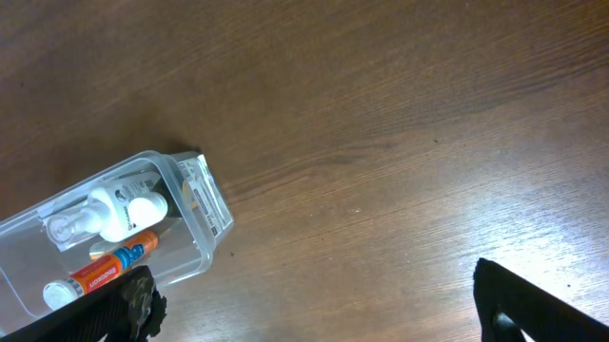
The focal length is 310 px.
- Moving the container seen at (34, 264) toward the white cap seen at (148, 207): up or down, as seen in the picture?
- up
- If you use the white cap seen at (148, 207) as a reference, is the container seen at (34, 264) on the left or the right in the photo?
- left
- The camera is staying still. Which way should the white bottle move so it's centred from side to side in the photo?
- right
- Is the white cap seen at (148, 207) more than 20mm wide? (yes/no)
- yes
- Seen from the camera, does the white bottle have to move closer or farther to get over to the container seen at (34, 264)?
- farther
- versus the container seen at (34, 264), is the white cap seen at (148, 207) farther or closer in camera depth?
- closer
